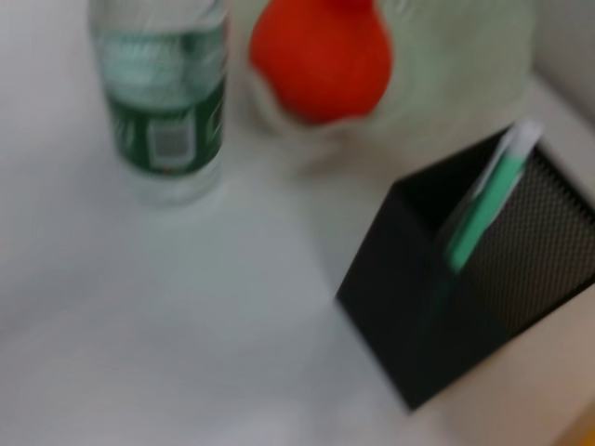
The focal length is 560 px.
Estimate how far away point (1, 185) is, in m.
0.314
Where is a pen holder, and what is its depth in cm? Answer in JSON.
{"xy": [465, 308], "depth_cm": 20.5}
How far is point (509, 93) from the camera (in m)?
0.344
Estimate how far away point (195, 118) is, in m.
0.267
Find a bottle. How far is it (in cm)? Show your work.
Position in the image: (168, 103)
Edges: (106, 102), (224, 102)
Span in pixels = 224 − 106 = 118 px
Physical span ≈ 5.5 cm
Distance = focal length × physical span ÷ span in pixels = 560 × 5.5 ÷ 118 = 26.1 cm
